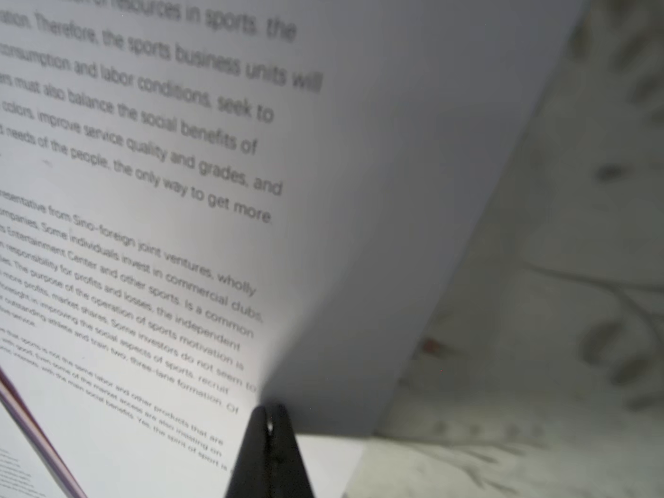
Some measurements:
the surface at <100, 426> depth from viewpoint - 0.123 meters.
camera-to-surface at <122, 239> distance - 0.078 meters.
depth to the surface at <5, 160> - 0.074 meters.
the surface at <645, 24> camera range - 0.048 meters.
Euclidean distance the surface at <100, 426> to the surface at <526, 152> - 0.169 meters.
the surface at <404, 68> camera range - 0.053 meters.
